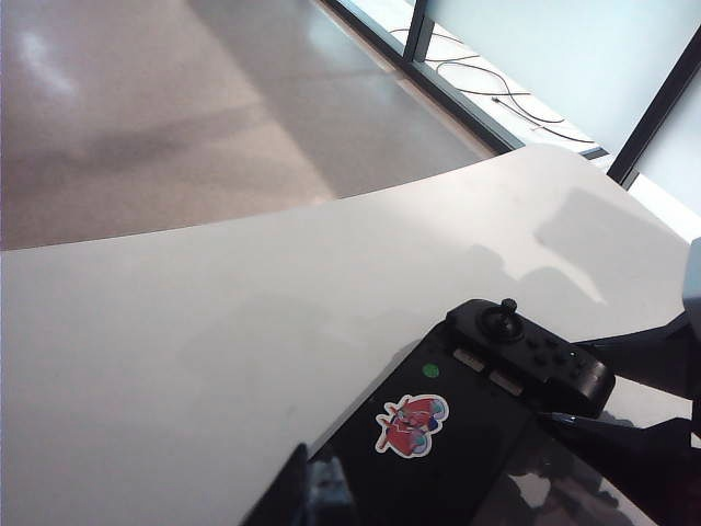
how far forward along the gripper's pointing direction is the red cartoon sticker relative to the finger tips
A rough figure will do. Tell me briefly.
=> About 14 centimeters, forward only.
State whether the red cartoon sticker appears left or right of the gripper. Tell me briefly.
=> Right for the red cartoon sticker.
